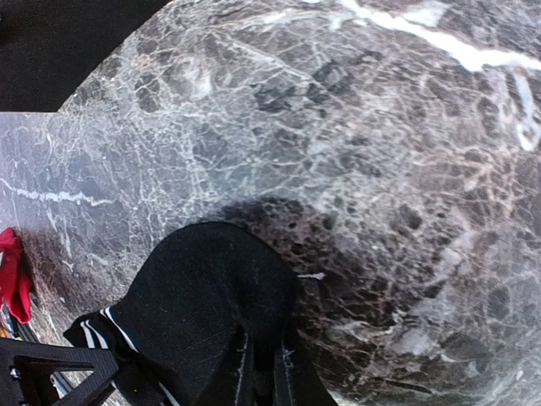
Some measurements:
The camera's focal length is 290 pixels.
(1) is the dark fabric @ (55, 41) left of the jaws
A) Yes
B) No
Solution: A)
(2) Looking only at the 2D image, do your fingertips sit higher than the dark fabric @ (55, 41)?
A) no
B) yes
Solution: A)
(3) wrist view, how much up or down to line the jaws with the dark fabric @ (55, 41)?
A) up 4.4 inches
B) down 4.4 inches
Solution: A)
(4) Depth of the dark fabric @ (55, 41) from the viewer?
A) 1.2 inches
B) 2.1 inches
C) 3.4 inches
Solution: C)
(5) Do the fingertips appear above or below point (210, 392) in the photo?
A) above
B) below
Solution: A)
